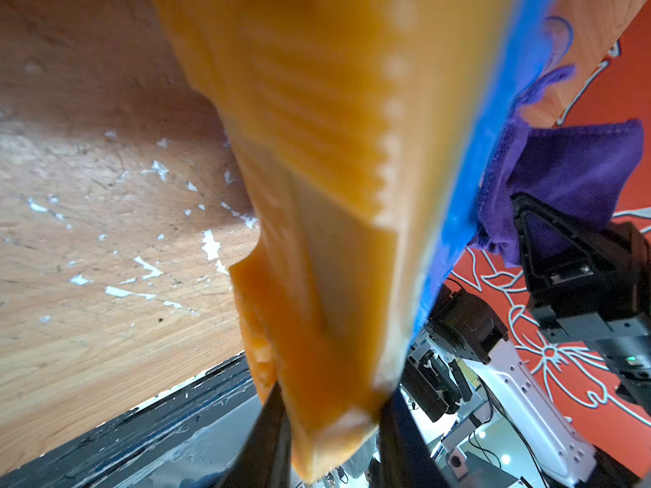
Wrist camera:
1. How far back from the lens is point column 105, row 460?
8.4 inches
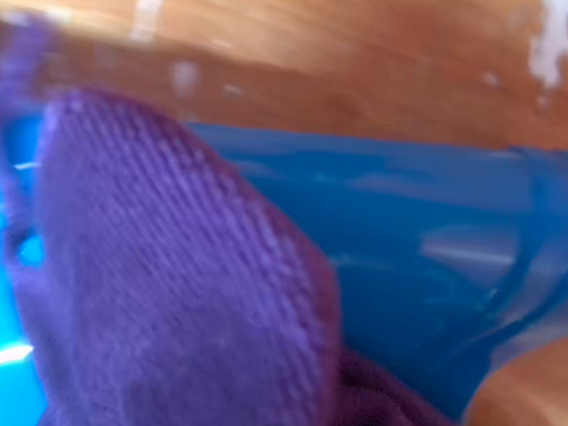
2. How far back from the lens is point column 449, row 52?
4.6 inches
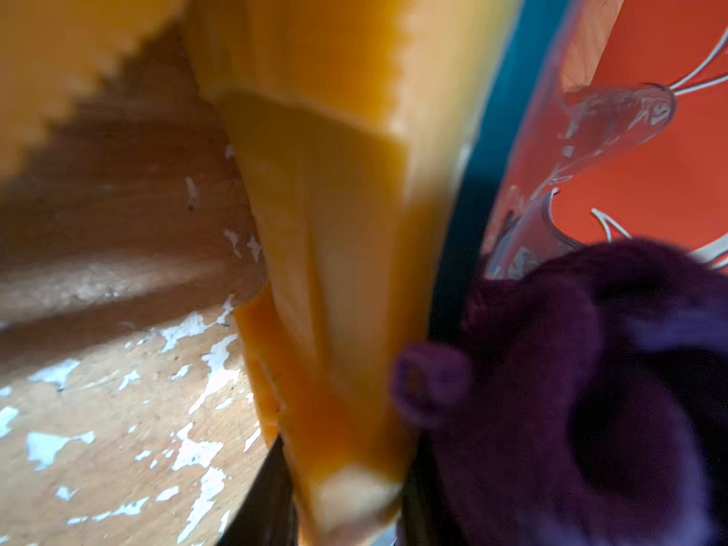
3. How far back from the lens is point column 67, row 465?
3.6 inches
